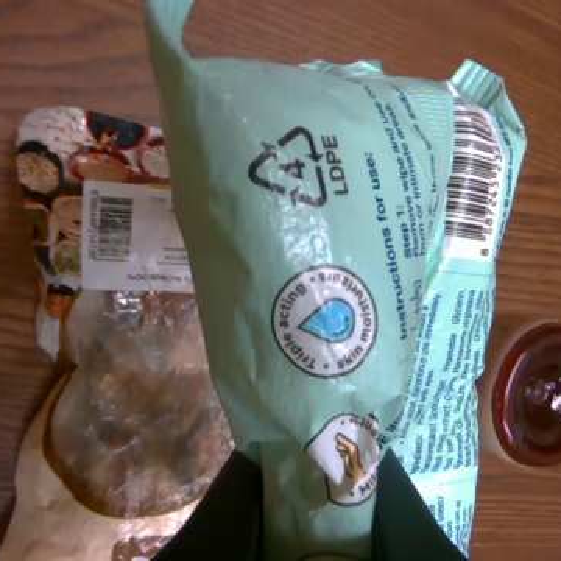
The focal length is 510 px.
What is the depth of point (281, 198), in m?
0.07
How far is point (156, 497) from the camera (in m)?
0.20
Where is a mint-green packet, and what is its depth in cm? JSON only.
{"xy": [345, 164], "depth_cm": 7.0}
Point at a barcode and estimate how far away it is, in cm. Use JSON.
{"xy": [476, 169], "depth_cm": 10.2}
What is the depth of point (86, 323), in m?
0.19
